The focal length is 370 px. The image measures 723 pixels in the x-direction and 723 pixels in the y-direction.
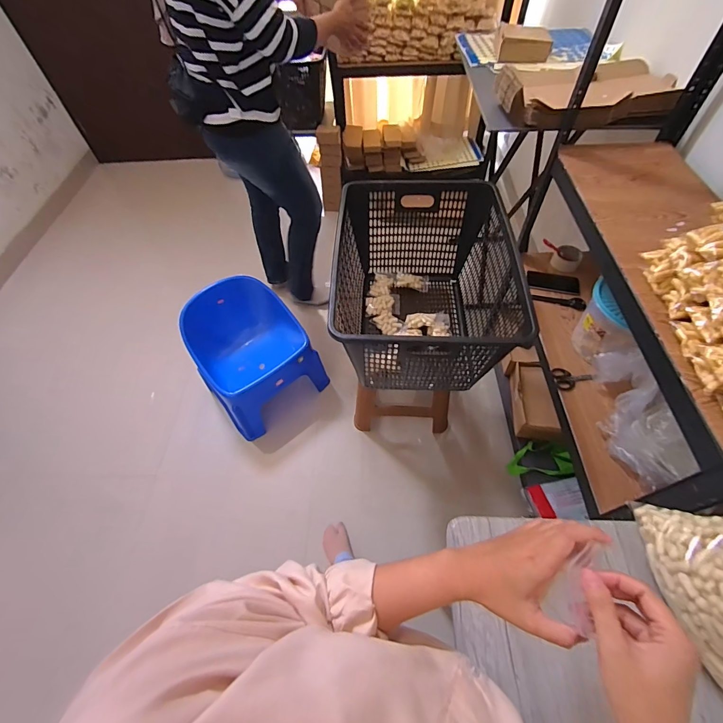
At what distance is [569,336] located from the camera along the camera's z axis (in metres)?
1.095

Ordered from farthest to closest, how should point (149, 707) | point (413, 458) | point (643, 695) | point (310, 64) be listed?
point (310, 64), point (413, 458), point (643, 695), point (149, 707)

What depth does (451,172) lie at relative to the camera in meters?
2.520

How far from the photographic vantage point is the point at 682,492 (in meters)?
0.593

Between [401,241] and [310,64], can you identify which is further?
[310,64]

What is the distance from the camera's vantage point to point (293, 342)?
143.9 centimetres

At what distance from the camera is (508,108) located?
1.007 m

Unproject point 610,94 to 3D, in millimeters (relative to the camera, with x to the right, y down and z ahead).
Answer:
(723, -773, 1063)

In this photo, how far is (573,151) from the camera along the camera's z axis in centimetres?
98.9

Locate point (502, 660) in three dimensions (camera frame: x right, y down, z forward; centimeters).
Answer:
(18.3, 38.6, 47.4)

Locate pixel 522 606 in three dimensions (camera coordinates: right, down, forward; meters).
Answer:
(0.142, 0.215, 0.322)

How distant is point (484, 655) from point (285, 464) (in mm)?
1053

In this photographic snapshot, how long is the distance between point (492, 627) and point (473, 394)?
1183mm

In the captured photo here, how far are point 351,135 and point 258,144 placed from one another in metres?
1.309

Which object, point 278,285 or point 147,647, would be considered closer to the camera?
point 147,647

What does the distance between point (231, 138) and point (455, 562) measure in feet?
4.767

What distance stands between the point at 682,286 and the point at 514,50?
3.755ft

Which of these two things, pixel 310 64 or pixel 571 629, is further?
pixel 310 64

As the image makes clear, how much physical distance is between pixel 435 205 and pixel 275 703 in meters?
1.159

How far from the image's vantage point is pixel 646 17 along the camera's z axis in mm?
1173

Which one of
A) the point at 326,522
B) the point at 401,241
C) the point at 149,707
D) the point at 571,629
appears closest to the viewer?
the point at 149,707

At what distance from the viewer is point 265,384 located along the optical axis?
137.8cm

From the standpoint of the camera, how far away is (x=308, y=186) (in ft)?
4.848
